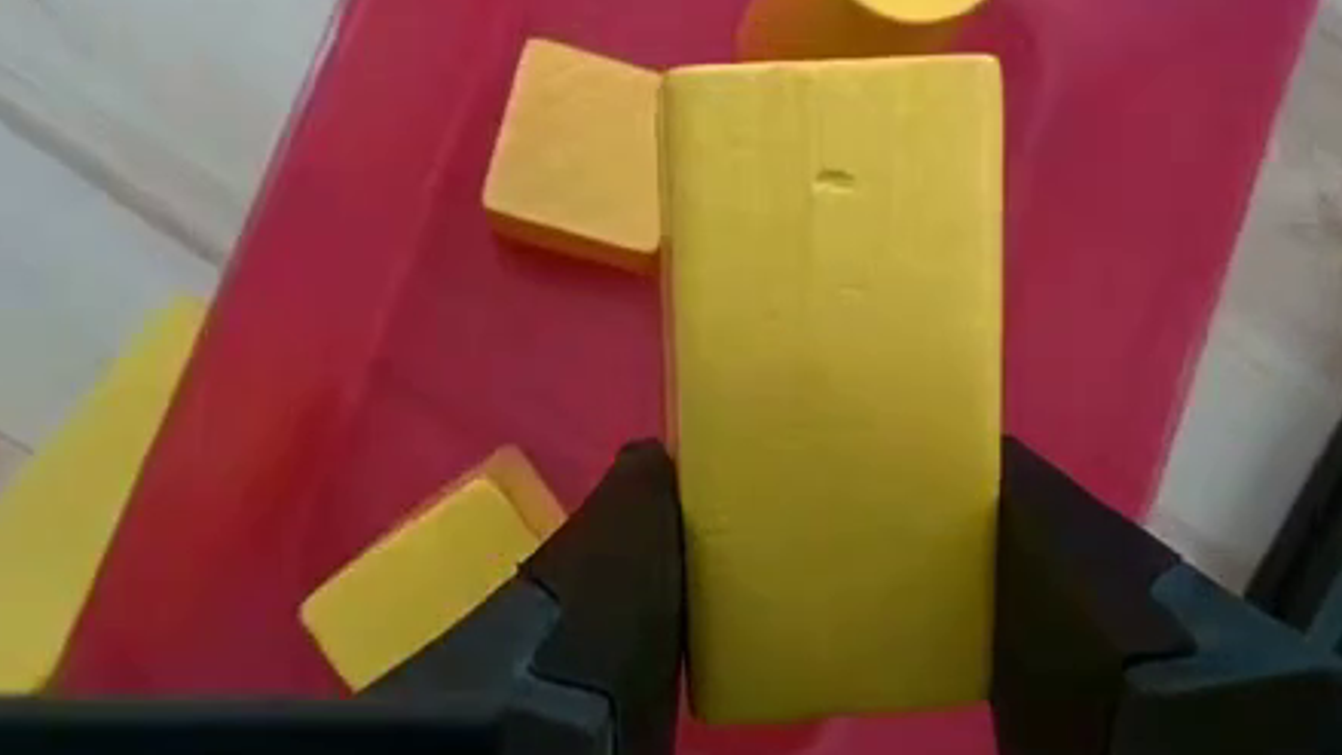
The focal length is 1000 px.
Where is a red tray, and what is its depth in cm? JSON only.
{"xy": [414, 346], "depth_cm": 18.8}
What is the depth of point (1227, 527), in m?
0.210
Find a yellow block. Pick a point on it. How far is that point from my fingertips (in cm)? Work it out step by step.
Where the fingertips would meet: at (793, 499), depth ≈ 10.9 cm
Yellow block: at (836, 154), depth ≈ 8.5 cm
Ahead = object depth − fingertip depth = 8.5 − 10.9 = -2.4 cm
Right of the fingertips ≈ 0.1 cm
Down from the fingertips ≈ -3.3 cm
Distance = √(ahead² + right² + down²) = √((-2.4)² + 0.1² + (-3.3)²) = 4.1 cm
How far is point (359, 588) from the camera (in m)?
0.126
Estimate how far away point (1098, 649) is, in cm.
6.5
